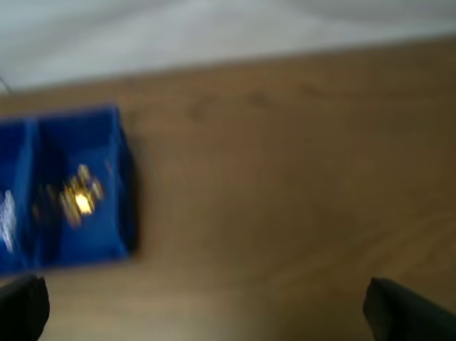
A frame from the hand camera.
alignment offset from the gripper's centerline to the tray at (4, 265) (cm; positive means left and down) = (+22.2, +18.2)
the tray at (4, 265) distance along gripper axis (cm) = 19.4
